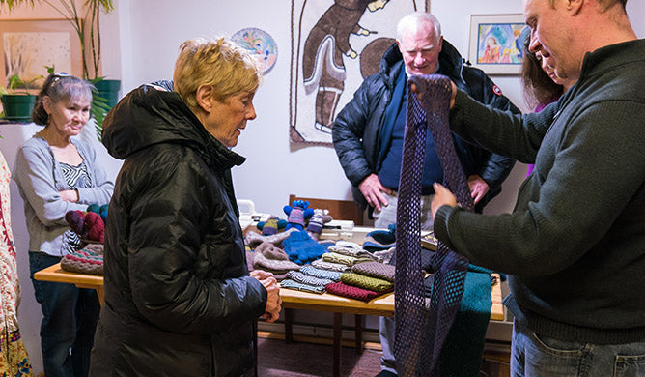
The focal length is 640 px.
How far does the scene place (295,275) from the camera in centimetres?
232

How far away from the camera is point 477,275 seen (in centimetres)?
236

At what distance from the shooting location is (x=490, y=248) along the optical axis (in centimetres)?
131

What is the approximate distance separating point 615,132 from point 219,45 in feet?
3.00

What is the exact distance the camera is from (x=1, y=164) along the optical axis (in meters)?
2.57

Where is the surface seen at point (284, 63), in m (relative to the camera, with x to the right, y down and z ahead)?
(-0.24, -0.78, 4.03)

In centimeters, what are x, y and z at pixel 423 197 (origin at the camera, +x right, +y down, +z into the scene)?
(52, 5, 329)

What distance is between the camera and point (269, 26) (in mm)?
4028

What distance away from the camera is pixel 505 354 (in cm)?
373

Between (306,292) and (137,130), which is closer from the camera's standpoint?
(137,130)

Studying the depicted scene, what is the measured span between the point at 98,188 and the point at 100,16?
1.61 metres

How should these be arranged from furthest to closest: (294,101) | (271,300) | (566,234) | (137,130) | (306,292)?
(294,101) → (306,292) → (271,300) → (137,130) → (566,234)

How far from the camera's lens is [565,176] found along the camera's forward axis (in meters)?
1.25

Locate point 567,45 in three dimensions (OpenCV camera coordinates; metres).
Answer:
(0.54, -0.31, 1.42)

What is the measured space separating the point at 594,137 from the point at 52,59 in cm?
378

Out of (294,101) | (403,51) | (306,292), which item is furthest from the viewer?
(294,101)

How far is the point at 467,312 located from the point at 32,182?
1.89 m

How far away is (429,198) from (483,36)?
42.4 inches

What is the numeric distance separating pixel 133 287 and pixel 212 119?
445mm

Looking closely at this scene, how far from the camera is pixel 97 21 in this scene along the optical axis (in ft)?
13.5

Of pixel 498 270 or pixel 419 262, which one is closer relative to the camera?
pixel 498 270

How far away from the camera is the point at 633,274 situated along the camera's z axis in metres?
1.36
